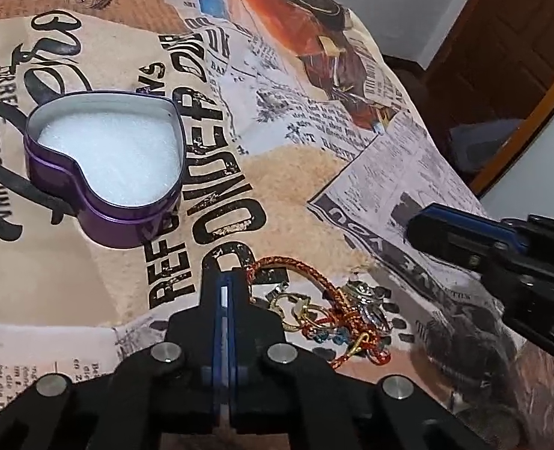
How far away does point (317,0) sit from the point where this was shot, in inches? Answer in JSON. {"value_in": 23.5}
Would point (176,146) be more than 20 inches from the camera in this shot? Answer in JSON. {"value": false}
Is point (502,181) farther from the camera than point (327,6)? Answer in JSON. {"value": true}
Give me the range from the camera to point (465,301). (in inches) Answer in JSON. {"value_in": 8.9}
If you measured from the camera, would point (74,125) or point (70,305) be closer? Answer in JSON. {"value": "point (70,305)"}
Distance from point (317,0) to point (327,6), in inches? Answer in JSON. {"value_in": 0.9}
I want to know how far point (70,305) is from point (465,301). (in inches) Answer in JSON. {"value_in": 9.4}
